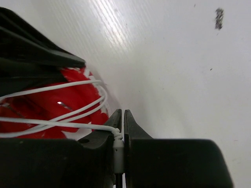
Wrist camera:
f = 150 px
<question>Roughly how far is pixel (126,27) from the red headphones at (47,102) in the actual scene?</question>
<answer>14.9 cm or so.</answer>
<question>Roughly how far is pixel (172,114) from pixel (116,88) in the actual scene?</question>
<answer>10.0 cm or so.</answer>
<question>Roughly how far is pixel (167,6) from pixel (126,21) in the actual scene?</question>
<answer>6.1 cm or so.</answer>
